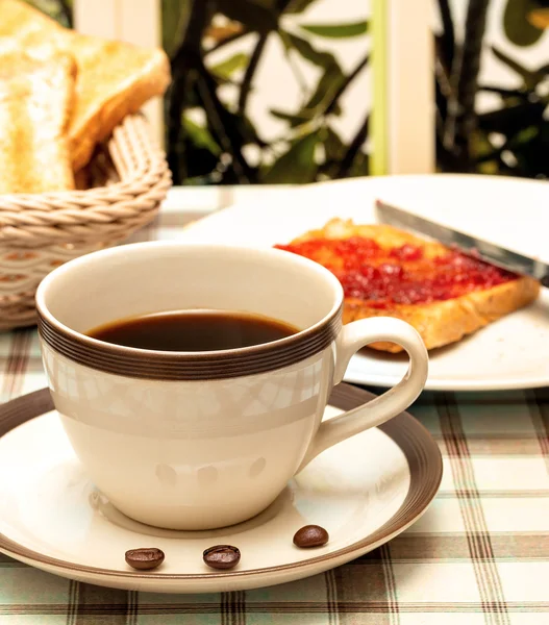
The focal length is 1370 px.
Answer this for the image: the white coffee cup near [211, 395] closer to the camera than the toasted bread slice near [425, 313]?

Yes

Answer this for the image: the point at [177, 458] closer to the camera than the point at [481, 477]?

Yes

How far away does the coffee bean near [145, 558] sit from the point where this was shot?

Estimated at 16 in.

